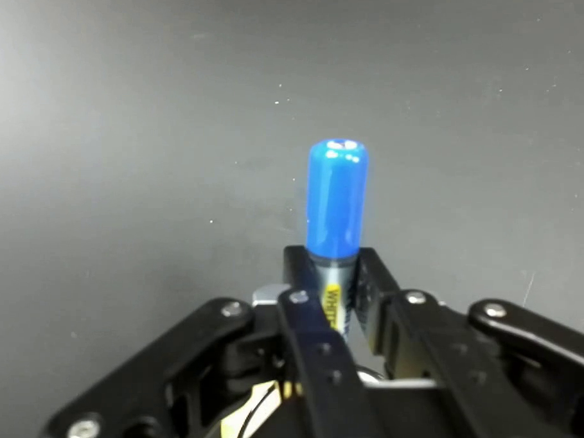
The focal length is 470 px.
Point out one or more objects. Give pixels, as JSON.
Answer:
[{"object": "cup", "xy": [251, 415]}]

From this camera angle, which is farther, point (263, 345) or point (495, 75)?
point (495, 75)

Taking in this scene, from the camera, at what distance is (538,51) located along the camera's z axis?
0.385m

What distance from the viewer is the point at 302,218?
318mm

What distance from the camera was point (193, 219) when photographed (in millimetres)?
299

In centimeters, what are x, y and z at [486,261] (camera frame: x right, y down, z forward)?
(13.6, 3.0, 34.8)

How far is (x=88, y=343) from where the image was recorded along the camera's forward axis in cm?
27.2

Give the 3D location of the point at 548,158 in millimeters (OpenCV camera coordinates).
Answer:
(190, -45, 373)

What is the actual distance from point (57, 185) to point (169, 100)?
9.0 cm

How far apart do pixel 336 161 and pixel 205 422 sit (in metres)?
0.085

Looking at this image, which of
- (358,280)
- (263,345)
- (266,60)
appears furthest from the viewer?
(266,60)

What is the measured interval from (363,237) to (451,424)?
0.789ft

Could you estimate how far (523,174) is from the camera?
366 mm

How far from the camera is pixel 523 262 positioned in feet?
1.167

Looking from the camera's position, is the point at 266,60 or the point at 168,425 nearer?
the point at 168,425

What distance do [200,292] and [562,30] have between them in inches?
13.60

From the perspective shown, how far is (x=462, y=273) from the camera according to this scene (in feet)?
1.121

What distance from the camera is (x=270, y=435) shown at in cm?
8.4
